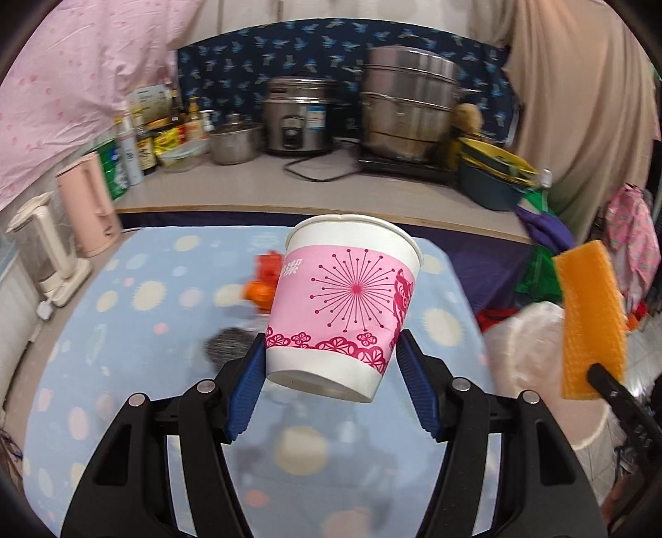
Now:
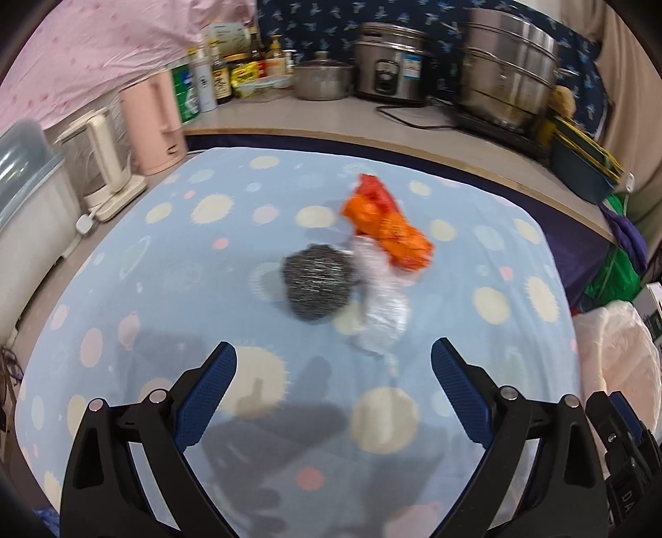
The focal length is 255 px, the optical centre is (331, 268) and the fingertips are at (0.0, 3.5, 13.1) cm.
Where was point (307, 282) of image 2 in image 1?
[223, 360]
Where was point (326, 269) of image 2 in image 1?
[234, 349]
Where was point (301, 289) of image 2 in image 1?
[220, 365]
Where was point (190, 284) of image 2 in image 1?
[144, 366]
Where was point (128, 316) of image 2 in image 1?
[102, 396]
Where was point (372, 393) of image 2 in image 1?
[288, 431]
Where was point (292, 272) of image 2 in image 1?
[212, 354]
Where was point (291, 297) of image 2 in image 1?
[215, 371]
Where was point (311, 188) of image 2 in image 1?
[226, 267]
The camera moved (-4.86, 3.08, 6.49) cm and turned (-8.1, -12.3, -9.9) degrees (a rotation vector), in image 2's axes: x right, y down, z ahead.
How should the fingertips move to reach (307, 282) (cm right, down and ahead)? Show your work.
Same point in image 1: (223, 360)
Lens distortion: too large to triangulate
Depth ≈ 18.6 cm
Right of the camera = (x - centre x) * depth / focal length = (307 - 331) * 18.6 / 255 = -1.8 cm
Down from the camera = (y - centre y) * depth / focal length = (282 - 268) * 18.6 / 255 = 1.0 cm
From the fingertips = (right, down, depth) - fingertips = (-1.8, 1.0, 18.6) - (0.0, 3.5, 13.1) = (-1.8, -2.5, 5.5) cm
If I closed now, would that point be between the fingertips? no
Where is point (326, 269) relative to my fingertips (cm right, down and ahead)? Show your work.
Same point in image 1: (234, 349)
Lens distortion: too large to triangulate
Depth ≈ 18.8 cm
Right of the camera = (x - centre x) * depth / focal length = (326 - 331) * 18.8 / 255 = -0.4 cm
Down from the camera = (y - centre y) * depth / focal length = (269 - 268) * 18.8 / 255 = 0.1 cm
From the fingertips = (right, down, depth) - fingertips = (-0.4, 0.1, 18.8) - (0.0, 3.5, 13.1) = (-0.4, -3.4, 5.7) cm
If I closed now, would that point be between the fingertips? no
